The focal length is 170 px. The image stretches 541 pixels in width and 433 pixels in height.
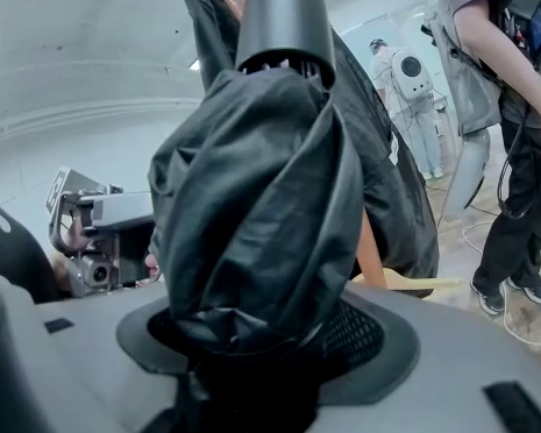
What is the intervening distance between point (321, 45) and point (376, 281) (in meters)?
0.306

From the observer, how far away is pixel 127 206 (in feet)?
0.428

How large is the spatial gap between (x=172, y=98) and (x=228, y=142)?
4212 mm

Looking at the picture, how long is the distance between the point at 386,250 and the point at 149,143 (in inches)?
146.60

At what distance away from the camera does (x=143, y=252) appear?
0.182 metres

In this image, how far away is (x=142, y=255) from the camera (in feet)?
0.599

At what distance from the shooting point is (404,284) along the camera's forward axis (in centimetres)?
28.8

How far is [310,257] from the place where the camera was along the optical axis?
7.0cm

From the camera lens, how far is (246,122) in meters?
0.056

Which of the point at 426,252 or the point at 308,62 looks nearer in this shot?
the point at 308,62

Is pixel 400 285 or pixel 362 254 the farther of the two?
pixel 400 285

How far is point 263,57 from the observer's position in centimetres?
6.7

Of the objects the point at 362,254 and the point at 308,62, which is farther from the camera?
the point at 362,254

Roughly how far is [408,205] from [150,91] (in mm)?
4062

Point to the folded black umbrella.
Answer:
[246, 201]

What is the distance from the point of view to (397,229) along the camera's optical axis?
0.224m

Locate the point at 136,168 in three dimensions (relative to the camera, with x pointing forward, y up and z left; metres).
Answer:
(2.524, 0.776, 2.316)

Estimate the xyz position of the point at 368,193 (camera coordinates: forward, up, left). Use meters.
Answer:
(0.211, 0.027, -0.128)
